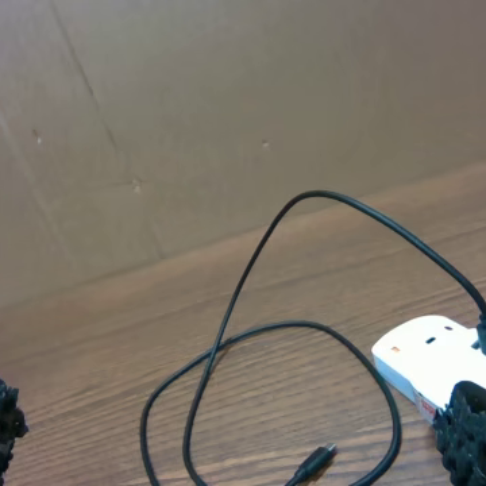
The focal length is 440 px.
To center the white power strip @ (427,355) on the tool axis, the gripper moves 12.5 centimeters right and 11.6 centimeters down.
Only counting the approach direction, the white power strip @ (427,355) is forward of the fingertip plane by 15.9 centimeters.
